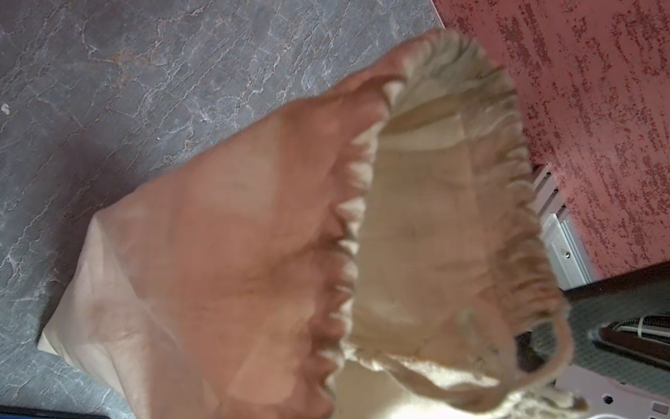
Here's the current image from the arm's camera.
> Which has the lower depth value, pixel (x=38, y=352) or pixel (x=179, y=18)? Reply in plain English.
Going with pixel (x=38, y=352).
> Which is nearer to us in this shot, pixel (x=161, y=137) or pixel (x=567, y=209)? Reply in plain English.
Looks like pixel (x=161, y=137).
> the depth at pixel (x=134, y=36) in cm? Reply in plain English.
About 31.6 cm from the camera.
> How far away from the viewer does pixel (x=144, y=167) sit in cm? Reply in plain English.
31.2 cm.
